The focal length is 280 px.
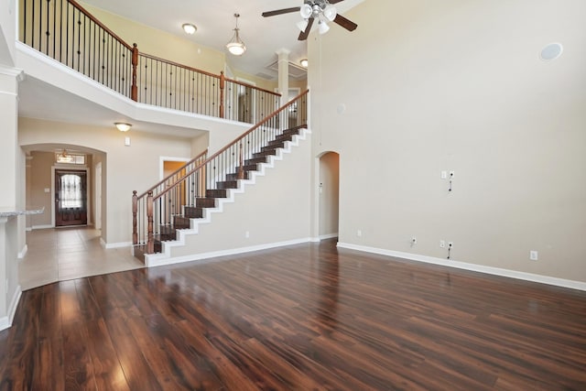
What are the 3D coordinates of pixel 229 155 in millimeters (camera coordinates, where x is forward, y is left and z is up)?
(7336, 1646, 1042)

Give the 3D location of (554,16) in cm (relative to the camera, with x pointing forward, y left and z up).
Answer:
(384, -354, 243)

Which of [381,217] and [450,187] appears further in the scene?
[381,217]

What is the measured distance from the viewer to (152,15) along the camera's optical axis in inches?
279

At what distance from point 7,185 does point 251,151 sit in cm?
524

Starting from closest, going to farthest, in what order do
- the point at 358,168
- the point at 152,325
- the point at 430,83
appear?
the point at 152,325 < the point at 430,83 < the point at 358,168

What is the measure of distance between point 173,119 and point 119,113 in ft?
3.87

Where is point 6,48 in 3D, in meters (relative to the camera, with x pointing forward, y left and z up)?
(2.49, 2.51, 1.29)

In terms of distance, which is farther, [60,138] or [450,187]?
[60,138]

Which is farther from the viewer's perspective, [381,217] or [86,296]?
[381,217]

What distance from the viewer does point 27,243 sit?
7.13 metres

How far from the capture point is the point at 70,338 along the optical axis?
250 cm

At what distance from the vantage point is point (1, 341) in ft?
8.00

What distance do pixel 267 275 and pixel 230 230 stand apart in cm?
178

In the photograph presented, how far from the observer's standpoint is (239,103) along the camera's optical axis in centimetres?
1041

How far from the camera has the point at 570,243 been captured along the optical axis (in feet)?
12.4

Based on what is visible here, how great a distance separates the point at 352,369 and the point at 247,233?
170 inches

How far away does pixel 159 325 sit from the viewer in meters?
2.74

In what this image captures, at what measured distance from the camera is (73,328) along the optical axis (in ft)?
8.80

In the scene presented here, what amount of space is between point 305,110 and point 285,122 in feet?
2.24

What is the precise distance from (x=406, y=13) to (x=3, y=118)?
6320 millimetres

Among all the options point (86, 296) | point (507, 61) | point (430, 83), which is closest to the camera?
point (86, 296)

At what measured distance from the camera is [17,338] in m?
2.49
